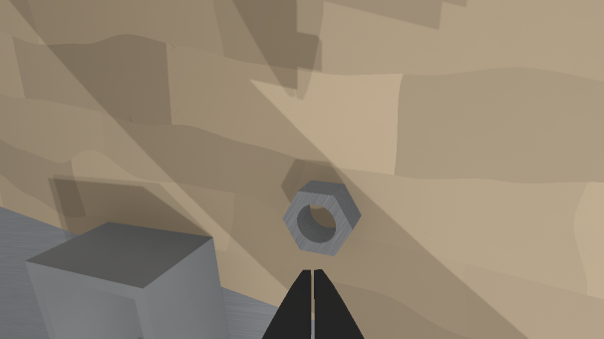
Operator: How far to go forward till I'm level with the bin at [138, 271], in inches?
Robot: roughly 2.8 inches
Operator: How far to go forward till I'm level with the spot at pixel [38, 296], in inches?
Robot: roughly 3.5 inches
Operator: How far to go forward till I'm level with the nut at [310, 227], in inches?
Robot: roughly 2.8 inches
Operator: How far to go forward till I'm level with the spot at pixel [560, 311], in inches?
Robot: roughly 1.4 inches
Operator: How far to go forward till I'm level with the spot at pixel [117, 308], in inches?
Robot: roughly 4.9 inches
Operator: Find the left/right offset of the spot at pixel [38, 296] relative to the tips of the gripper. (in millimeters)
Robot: left: 168 millimeters
